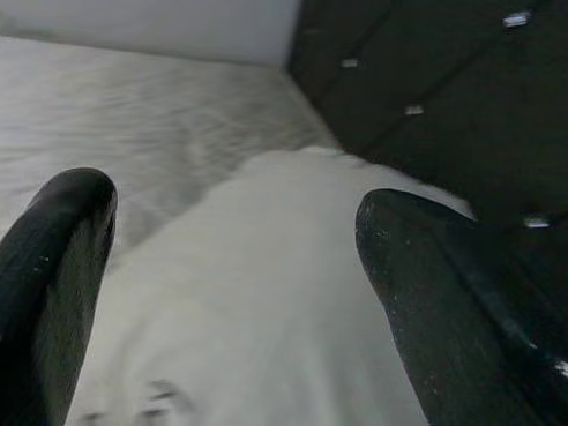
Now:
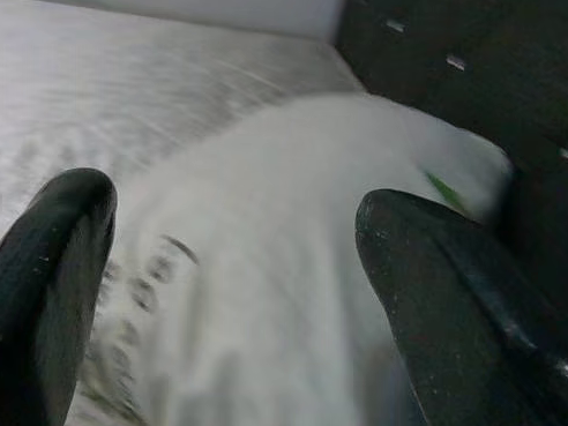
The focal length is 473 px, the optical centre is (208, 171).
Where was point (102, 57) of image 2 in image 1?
[53, 101]
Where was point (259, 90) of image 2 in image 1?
[219, 131]
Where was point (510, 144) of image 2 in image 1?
[475, 201]
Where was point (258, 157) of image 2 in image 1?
[239, 259]
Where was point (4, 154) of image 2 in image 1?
out of view
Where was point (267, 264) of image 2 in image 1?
[266, 410]
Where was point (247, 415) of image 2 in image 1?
out of view
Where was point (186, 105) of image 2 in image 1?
[147, 155]
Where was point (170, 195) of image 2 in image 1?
[153, 322]
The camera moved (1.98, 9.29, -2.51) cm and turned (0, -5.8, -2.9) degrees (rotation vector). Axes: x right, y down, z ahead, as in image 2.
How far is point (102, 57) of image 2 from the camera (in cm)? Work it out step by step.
Match in image 1: (53, 101)
Lens distortion: small
Without the rotation = (53, 101) rotated by (0, 5.8, 2.9) degrees = (108, 97)
Disparity in y = 97 - 57 = 40 px
Pixels from centre = 97 - 171 = -74 px
Depth = (focal length * move down - pixels from centre * move ahead) / disparity = (473 * 9.29 - (-74) * (-2.51)) / 40 = (4394.17 - 185.74) / 40 = 4208.43 / 40 = 105.2 cm
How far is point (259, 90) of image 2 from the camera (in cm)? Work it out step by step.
Match in image 1: (219, 131)
Lens distortion: small
Without the rotation = (219, 131) rotated by (0, 5.8, 2.9) degrees = (269, 133)
Disparity in y = 133 - 90 = 43 px
Pixels from centre = 133 - 171 = -38 px
Depth = (focal length * move down - pixels from centre * move ahead) / disparity = (473 * 9.29 - (-38) * (-2.51)) / 43 = (4394.17 - 95.38) / 43 = 4298.79 / 43 = 100.0 cm
